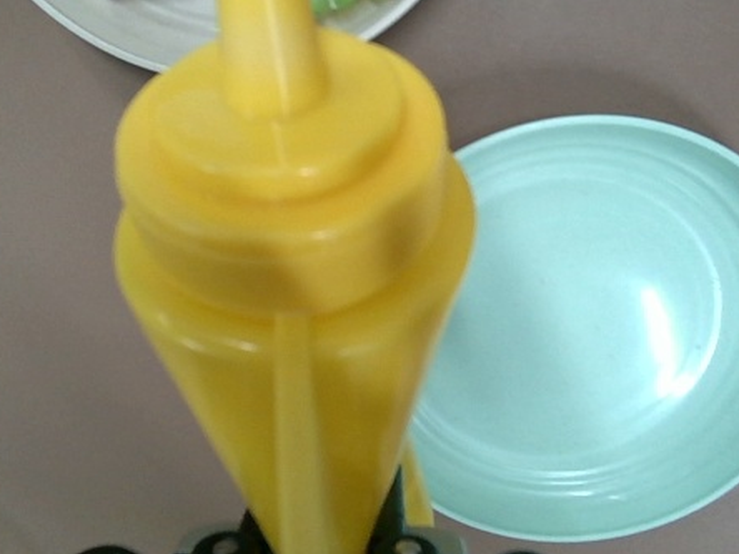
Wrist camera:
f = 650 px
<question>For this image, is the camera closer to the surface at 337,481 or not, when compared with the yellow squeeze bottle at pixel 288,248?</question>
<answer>no</answer>
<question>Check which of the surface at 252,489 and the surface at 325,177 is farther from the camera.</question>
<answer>the surface at 252,489</answer>
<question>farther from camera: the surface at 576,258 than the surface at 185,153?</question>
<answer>yes</answer>
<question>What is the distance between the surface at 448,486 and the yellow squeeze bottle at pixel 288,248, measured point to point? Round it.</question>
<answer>around 0.26 m</answer>
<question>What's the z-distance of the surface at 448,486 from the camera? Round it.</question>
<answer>around 0.31 m</answer>
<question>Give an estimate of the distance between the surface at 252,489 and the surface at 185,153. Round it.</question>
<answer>around 0.06 m</answer>
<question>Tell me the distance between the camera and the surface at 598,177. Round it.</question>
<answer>around 0.25 m</answer>
